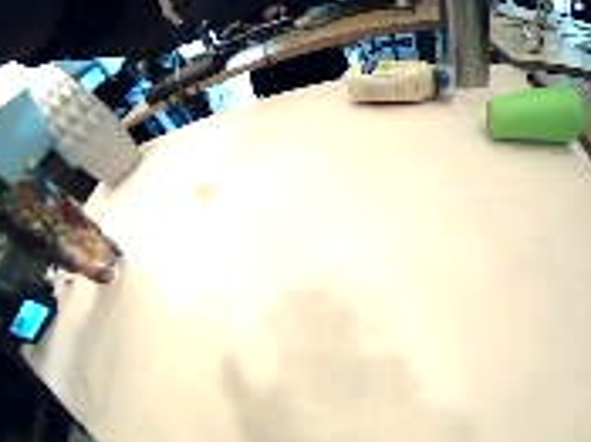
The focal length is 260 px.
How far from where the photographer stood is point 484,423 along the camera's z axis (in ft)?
0.49

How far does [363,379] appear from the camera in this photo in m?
0.20

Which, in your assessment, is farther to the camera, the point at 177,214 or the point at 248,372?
the point at 177,214

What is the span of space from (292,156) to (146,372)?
361 millimetres

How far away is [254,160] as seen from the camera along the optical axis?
0.41 metres

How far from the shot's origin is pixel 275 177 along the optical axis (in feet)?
1.23

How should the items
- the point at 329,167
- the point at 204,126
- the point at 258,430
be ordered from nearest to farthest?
the point at 258,430
the point at 329,167
the point at 204,126

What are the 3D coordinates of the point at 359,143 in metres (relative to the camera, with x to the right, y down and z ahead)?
(0.092, -0.113, 0.369)

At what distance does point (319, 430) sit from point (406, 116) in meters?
0.43

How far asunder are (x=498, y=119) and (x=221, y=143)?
0.44 metres

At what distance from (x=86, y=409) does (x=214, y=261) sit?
0.31 metres

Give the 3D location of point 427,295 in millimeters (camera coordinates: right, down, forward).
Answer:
(128, 69, 230)

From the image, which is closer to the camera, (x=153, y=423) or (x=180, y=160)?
(x=153, y=423)

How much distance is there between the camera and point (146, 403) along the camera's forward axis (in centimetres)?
24.0

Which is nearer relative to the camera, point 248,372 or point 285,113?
point 248,372

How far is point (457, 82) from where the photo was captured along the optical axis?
389mm

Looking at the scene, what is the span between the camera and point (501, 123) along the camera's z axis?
0.28m

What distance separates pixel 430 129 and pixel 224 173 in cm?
31.9

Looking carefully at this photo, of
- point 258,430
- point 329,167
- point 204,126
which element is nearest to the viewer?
point 258,430

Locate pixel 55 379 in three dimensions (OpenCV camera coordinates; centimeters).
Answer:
(-42.6, 26.8, 29.2)

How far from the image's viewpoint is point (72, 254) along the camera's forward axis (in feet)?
0.96

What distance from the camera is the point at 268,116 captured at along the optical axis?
1.560 feet

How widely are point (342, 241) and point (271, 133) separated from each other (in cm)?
24.6
